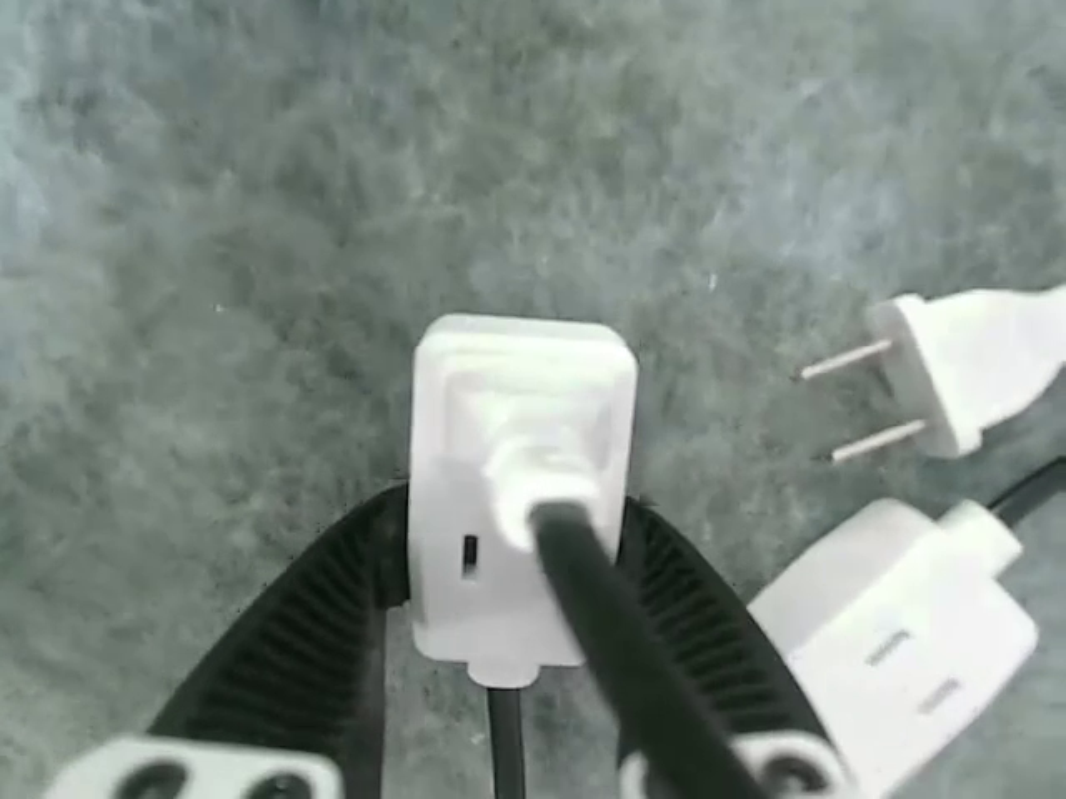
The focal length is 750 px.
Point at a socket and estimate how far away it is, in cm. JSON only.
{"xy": [520, 415], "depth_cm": 10.4}
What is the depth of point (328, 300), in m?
0.135
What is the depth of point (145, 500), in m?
0.145
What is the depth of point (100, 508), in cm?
14.5
